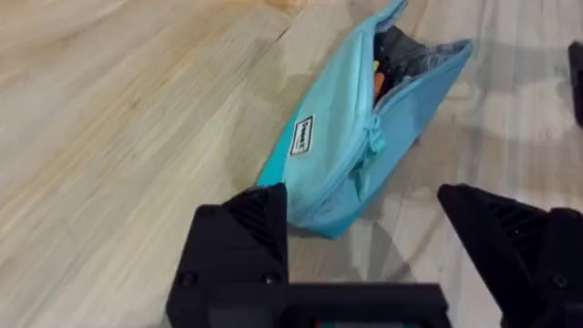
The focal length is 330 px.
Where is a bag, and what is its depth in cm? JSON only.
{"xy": [349, 136], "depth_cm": 20.9}
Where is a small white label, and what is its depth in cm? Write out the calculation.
Location: (302, 131)
Endpoints: (299, 154), (306, 118)
Size in the image = √((306 - 299)² + (154 - 118)²) = 37 px
True size ≈ 2.8 cm
Depth = focal length × true size / size in the image = 330 × 2.8 / 37 = 25.0 cm
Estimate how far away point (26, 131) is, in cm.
23.3
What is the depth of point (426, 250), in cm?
27.9
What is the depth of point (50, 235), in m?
0.205
